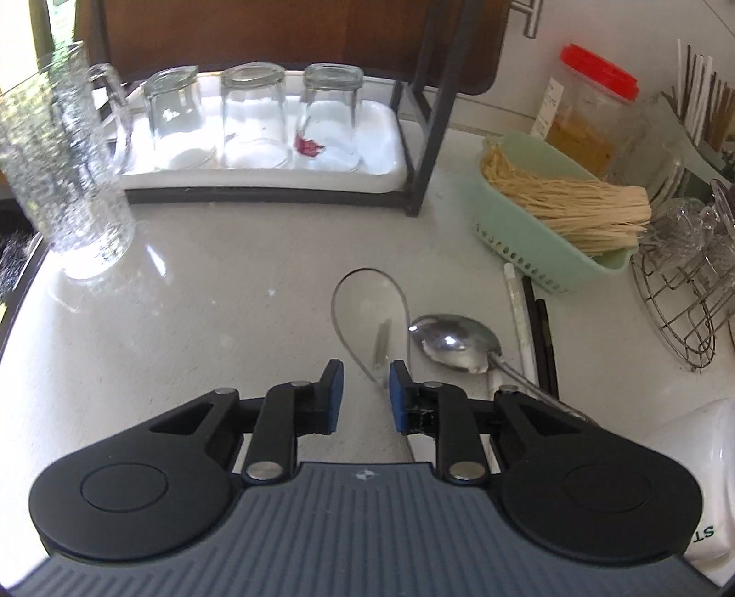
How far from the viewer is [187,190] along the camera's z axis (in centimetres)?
24.1

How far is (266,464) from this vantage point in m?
0.061

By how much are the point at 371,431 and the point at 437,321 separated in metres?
0.081

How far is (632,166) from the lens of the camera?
0.964ft

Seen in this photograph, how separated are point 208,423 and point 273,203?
0.706ft

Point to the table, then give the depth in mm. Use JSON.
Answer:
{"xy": [220, 312], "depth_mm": 200}

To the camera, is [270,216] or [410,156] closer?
[270,216]

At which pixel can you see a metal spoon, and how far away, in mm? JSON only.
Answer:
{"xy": [454, 342], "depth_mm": 206}

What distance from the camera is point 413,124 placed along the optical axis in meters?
0.374

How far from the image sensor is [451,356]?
0.664 ft

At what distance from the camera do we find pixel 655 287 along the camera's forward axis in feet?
0.916

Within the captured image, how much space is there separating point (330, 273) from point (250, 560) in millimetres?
200

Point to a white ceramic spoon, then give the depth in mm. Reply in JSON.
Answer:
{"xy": [367, 299], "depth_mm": 202}

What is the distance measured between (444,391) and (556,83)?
33.6 centimetres

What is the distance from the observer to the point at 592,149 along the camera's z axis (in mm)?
276

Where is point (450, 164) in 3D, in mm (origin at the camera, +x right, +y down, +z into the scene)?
(86, -128, 331)

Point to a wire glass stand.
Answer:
(675, 312)

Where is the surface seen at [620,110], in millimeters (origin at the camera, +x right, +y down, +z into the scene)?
(254, -179, 239)

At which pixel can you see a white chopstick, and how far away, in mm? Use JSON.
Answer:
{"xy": [519, 321], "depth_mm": 225}

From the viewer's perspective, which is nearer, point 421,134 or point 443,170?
point 443,170

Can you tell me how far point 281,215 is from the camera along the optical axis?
253 mm

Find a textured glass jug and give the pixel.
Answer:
(64, 169)
